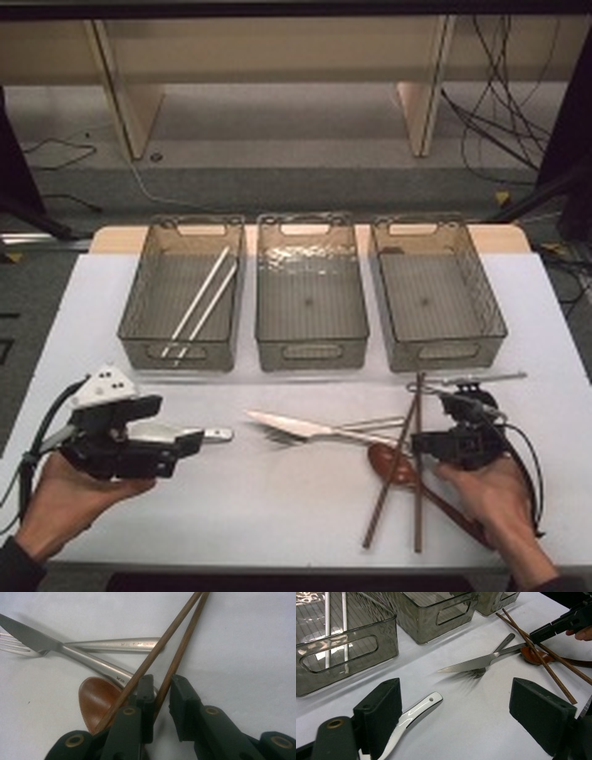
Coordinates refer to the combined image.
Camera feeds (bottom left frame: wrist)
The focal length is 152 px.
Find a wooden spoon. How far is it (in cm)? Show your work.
Location: (96, 700)
Edge pixels: (82, 715), (106, 681)
Size in the image = √((106 − 82)² + (715 − 681)²) = 42 px
Actual size ≈ 3.4 cm
Distance from the camera = focal length × actual size ÷ size in the image = 152 × 3.4 ÷ 42 = 12.3 cm
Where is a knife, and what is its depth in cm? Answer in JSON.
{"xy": [70, 650], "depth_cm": 14.4}
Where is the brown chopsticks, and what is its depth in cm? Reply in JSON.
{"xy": [160, 643], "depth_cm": 9.7}
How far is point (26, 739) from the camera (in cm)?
15.6
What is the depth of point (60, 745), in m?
0.053
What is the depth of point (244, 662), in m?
0.106
